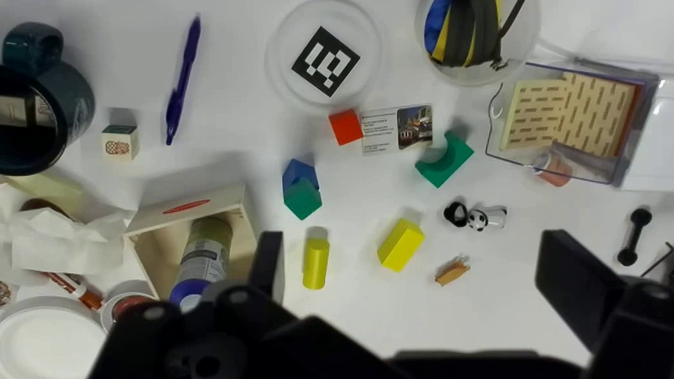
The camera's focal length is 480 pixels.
Q1. Tell me the distance from the camera to the surface at (291, 205). Use cm. No need to be exact. Spell it out.
A1. forty-eight centimetres

Q2. Tell me the distance from the camera to the surface at (507, 9). Use cm. No need to be exact. Spell it out.
A2. forty-six centimetres

Q3. Tell me the distance from the camera to the surface at (480, 51). Use cm. No need to be exact. Spell it out.
A3. forty-eight centimetres

Q4. Tell me the distance from the camera to the surface at (407, 5). Use cm. No need to be exact. Spell it out.
A4. fifty centimetres

Q5. Tell me the distance from the camera to the surface at (65, 130). Use cm. No need to be exact. Spell it out.
A5. forty-two centimetres

